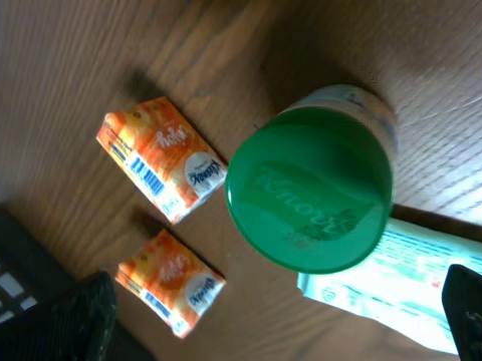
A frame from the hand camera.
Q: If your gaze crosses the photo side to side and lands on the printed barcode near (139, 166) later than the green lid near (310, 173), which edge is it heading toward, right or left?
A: left
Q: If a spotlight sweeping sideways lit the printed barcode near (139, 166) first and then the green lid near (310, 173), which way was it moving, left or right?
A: right
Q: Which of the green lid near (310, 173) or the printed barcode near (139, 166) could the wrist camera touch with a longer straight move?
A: the printed barcode
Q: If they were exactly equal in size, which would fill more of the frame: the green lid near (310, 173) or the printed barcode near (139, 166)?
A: the green lid
